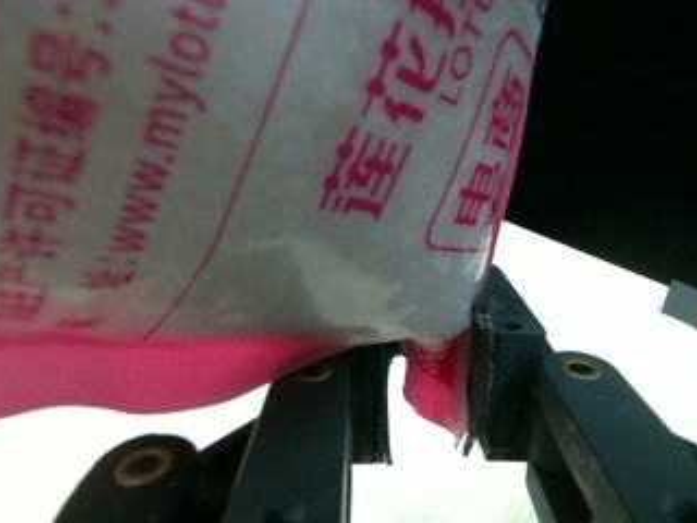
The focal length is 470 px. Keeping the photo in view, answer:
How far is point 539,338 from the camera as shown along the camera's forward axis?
0.073 m

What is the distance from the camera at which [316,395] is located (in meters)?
0.066

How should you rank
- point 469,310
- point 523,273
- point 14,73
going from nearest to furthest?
point 14,73 → point 469,310 → point 523,273

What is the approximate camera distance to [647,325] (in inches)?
8.93

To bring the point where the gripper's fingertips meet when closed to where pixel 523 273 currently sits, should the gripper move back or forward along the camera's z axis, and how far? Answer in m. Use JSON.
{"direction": "forward", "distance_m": 0.145}

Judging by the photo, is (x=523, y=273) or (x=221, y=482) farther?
(x=523, y=273)

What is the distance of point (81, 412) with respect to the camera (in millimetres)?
160

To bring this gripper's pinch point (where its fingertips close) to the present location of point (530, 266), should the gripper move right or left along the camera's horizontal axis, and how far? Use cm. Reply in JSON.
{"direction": "right", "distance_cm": 8.7}

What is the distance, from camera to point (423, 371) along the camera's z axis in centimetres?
8.6

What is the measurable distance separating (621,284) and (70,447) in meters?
0.266

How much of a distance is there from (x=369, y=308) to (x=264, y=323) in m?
0.014

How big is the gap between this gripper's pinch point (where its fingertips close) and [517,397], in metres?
0.041

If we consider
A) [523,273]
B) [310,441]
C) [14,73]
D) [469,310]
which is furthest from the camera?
[523,273]

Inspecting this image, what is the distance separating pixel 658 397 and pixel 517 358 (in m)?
0.157

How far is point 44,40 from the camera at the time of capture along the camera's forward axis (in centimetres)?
3.5

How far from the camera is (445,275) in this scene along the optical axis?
0.226 feet

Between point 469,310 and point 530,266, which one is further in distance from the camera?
point 530,266

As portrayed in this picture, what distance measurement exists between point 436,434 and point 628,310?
0.140 m

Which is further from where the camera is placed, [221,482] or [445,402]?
[445,402]

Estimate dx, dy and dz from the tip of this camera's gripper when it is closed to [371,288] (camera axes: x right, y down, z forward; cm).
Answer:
(-1.4, -0.4, -4.9)

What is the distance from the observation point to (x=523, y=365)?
74 mm

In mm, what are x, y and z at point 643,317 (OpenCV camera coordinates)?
(152, 29, 232)

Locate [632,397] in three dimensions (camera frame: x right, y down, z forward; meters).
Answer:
(0.039, 0.019, 0.062)

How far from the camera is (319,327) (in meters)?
0.065

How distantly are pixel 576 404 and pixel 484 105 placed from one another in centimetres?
4.1

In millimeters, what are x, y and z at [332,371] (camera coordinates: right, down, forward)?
(-2, 17, 72)

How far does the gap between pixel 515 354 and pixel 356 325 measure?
0.026m
